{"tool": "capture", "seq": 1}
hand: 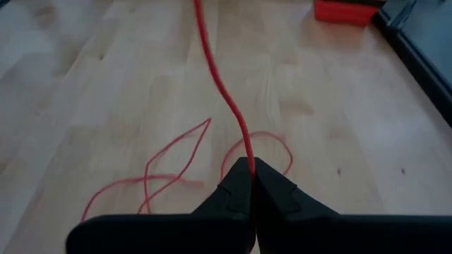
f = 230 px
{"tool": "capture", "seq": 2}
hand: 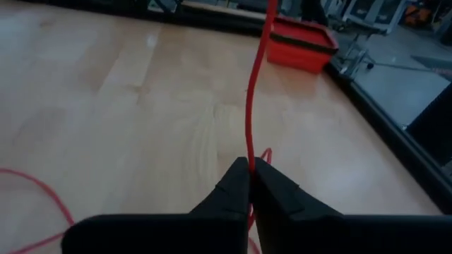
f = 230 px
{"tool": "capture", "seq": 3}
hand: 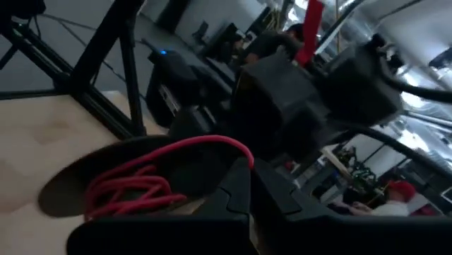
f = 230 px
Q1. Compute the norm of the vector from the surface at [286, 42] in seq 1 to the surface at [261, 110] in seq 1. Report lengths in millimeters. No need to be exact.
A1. 163 millimetres

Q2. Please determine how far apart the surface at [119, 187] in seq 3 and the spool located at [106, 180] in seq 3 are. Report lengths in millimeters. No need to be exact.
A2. 8 millimetres

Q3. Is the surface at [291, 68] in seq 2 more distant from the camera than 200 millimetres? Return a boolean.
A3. true

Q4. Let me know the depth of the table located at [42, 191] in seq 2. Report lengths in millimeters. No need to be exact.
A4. 160 millimetres

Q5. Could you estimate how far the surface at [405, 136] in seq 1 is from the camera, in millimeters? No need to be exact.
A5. 274 millimetres

